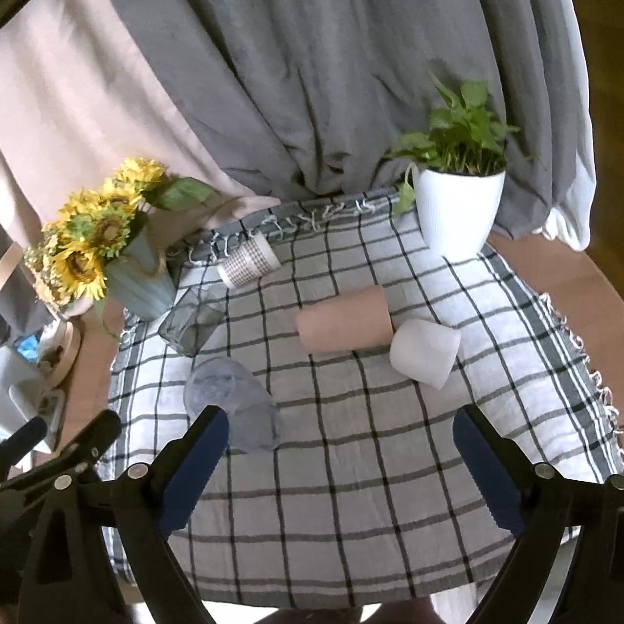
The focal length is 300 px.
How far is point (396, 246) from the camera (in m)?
0.494
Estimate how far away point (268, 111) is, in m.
0.388
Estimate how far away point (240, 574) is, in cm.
23.0
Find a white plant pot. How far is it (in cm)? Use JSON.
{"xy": [456, 208], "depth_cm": 37.0}
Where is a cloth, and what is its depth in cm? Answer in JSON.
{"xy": [367, 508], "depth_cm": 26.5}
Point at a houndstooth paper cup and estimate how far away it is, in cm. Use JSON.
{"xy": [253, 260], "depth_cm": 45.9}
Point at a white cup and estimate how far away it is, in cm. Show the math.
Position in the image: (424, 349)
Edge pixels: (413, 379), (433, 323)
Size in the image = √((433 - 413)² + (379 - 323)²) = 59 px
True size ≈ 6.4 cm
Distance from the camera = focal length × true size / size in the image = 300 × 6.4 / 59 = 32.5 cm
